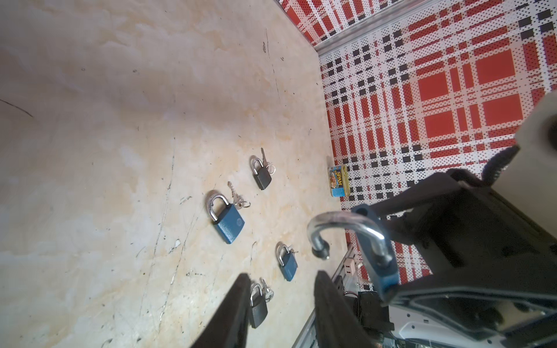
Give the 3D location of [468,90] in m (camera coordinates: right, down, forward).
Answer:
(0.551, -0.225, 0.580)

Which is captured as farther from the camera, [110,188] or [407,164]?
[407,164]

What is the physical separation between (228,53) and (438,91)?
25.69 inches

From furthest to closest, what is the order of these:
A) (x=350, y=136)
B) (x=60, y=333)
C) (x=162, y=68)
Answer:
(x=350, y=136), (x=162, y=68), (x=60, y=333)

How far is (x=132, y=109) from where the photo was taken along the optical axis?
0.636 ft

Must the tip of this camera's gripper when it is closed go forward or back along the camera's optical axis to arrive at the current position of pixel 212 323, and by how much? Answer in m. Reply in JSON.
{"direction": "back", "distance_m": 0.031}

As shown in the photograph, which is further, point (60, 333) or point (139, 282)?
point (139, 282)

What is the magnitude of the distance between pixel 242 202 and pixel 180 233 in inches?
3.93

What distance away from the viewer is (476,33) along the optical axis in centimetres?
56.3

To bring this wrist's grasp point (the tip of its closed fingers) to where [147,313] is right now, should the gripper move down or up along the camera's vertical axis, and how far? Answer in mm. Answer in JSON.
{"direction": "down", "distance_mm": 72}

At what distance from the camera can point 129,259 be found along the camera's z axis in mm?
176

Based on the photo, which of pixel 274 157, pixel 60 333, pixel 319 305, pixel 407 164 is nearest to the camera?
pixel 319 305

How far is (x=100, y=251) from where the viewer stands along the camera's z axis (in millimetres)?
161

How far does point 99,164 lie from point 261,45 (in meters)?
0.362

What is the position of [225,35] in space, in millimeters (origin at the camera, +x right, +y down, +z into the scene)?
(-94, -211, 323)

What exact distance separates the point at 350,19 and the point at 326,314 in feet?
2.734

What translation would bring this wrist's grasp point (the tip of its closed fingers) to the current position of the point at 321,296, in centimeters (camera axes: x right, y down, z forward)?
(1.7, -0.2, -1.2)

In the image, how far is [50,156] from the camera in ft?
0.475

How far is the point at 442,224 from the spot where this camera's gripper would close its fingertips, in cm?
14.4

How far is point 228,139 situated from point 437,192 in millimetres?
256

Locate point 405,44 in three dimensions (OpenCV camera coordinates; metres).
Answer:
(0.407, -0.397, 0.652)

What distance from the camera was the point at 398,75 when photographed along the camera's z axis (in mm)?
668

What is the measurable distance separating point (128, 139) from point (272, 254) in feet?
0.876

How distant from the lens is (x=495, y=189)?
0.463ft

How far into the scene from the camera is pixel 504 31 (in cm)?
53.5

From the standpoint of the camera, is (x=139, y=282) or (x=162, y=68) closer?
(x=139, y=282)

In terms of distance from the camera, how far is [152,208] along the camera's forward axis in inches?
7.75
